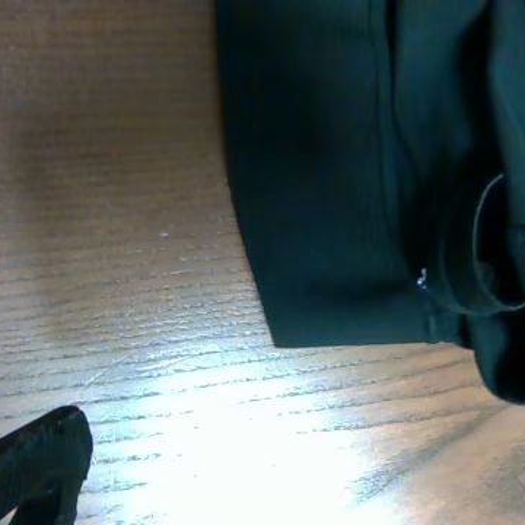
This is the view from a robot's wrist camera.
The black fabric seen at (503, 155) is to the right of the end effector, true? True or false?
true
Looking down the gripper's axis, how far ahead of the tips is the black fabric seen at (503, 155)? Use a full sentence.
Measured along the approach axis, the fingertips are short of the black fabric seen at (503, 155) by 4.6 inches.
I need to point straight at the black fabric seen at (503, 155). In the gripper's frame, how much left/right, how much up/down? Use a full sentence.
It's 3.0 inches to the right and 1.1 inches up in the gripper's frame.
